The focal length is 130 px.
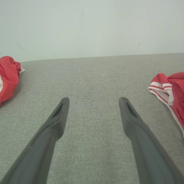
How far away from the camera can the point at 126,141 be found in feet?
0.581

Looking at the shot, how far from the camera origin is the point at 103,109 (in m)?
0.224

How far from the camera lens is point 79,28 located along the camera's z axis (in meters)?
0.570

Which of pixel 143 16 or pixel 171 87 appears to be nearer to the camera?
pixel 171 87

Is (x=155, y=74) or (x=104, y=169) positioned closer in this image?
(x=104, y=169)

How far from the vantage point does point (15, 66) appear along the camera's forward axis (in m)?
0.320

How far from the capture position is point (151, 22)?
56.1cm

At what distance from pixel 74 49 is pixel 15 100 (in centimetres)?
43.3

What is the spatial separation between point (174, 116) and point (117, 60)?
24.9 cm

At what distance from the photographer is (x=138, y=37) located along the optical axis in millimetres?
593

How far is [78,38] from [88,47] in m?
0.063

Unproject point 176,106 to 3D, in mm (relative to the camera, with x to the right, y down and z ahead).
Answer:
(134, 23, 189)

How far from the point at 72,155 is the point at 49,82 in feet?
0.642

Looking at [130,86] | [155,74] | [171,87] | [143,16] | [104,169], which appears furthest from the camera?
[143,16]

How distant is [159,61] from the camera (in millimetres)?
379

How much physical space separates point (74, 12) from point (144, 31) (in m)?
0.325

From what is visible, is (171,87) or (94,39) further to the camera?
(94,39)

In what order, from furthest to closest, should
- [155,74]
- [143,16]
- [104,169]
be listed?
[143,16]
[155,74]
[104,169]

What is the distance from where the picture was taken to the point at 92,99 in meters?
0.243

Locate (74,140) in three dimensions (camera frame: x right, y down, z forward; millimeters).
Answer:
(-27, 73, 184)

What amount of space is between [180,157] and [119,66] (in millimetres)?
258

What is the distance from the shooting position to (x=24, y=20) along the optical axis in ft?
1.811

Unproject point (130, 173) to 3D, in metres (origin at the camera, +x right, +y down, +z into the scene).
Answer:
(0.049, 0.103, 0.148)
